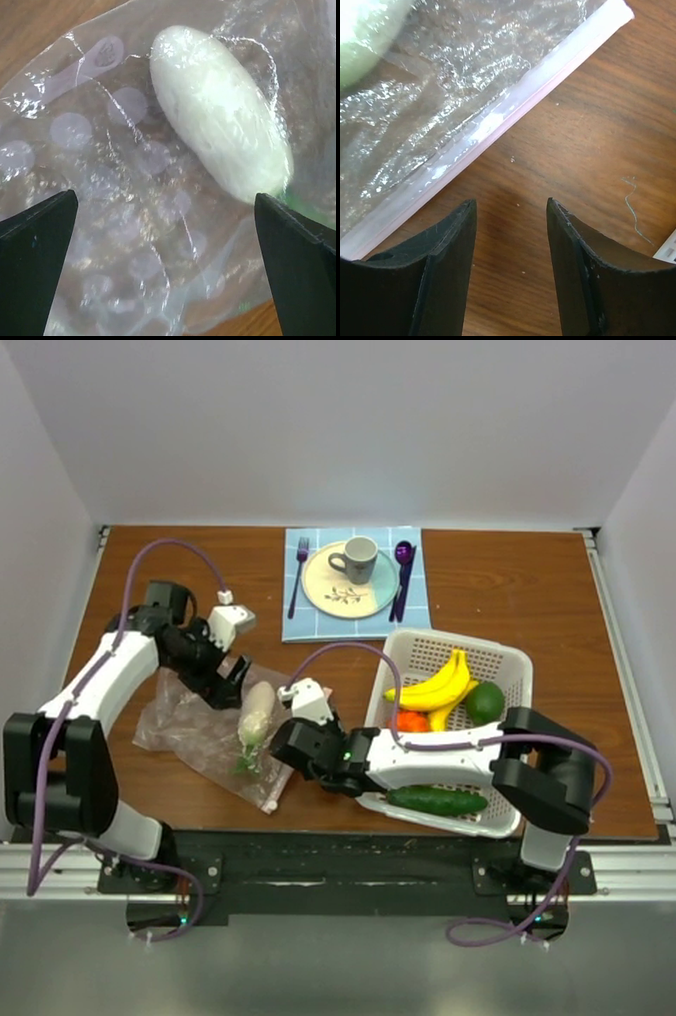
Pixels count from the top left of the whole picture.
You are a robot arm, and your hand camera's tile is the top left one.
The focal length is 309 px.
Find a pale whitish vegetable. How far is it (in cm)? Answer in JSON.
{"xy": [220, 130], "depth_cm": 17.5}
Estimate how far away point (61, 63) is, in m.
0.19
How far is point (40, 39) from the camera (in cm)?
18.4
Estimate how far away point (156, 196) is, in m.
0.23
